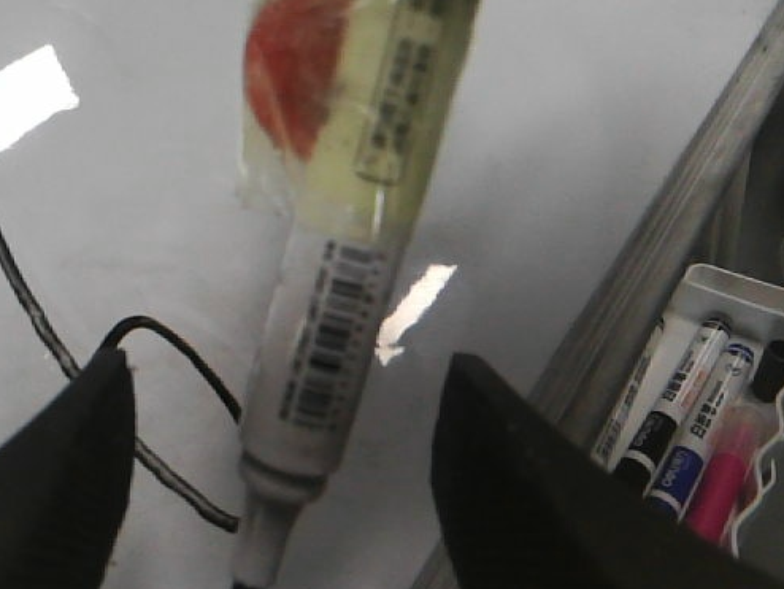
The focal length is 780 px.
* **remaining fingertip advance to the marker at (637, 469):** 20.4 centimetres
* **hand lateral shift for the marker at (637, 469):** 16.9 centimetres right
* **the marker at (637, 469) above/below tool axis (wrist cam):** 18.6 centimetres down
